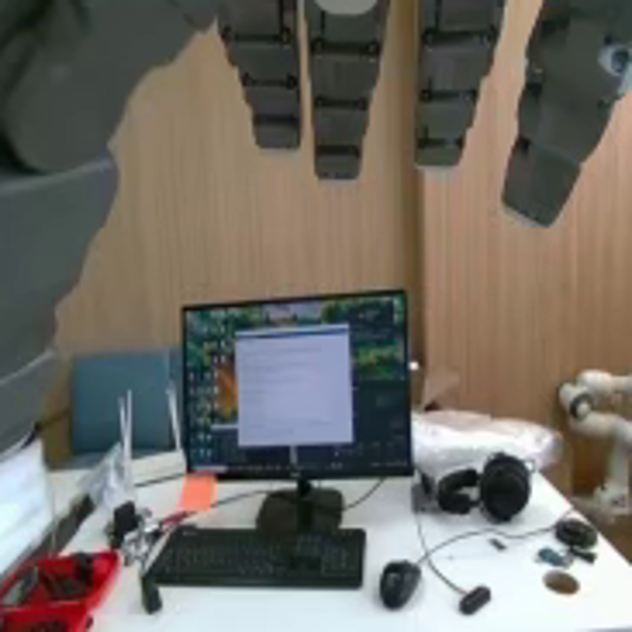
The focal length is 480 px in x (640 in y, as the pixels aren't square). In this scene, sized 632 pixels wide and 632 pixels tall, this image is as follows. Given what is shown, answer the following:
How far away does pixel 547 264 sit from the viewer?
8.553 feet

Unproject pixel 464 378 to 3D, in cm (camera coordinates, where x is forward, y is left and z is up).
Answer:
(263.4, -83.4, -26.4)

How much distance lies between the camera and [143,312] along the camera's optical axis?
112.26 inches

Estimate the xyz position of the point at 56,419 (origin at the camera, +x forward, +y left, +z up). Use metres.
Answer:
(2.712, 1.483, -0.448)

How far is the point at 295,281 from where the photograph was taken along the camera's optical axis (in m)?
2.840

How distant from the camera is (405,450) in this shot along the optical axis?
42.31 inches

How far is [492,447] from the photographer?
45.33 inches

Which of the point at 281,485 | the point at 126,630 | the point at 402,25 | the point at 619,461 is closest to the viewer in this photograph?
the point at 126,630

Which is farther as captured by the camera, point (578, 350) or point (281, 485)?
point (578, 350)

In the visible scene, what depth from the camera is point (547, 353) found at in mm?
2637

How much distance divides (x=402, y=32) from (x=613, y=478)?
2.229m

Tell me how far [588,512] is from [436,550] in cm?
201.6

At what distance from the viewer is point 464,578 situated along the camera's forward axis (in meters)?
0.881

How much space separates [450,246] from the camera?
258.5cm

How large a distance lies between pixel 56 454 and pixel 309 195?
1837mm

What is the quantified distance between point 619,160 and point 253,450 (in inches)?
103.07

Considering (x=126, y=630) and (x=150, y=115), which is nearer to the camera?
(x=126, y=630)

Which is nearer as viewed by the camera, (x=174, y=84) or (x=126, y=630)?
(x=126, y=630)

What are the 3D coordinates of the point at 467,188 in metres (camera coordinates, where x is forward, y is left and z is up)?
(2.567, -0.825, 0.522)

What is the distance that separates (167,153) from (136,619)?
2.303 meters

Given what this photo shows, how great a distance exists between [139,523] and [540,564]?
2.950 ft

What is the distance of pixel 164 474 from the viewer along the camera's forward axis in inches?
55.42

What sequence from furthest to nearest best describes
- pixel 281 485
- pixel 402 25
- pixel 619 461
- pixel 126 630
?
1. pixel 402 25
2. pixel 619 461
3. pixel 281 485
4. pixel 126 630
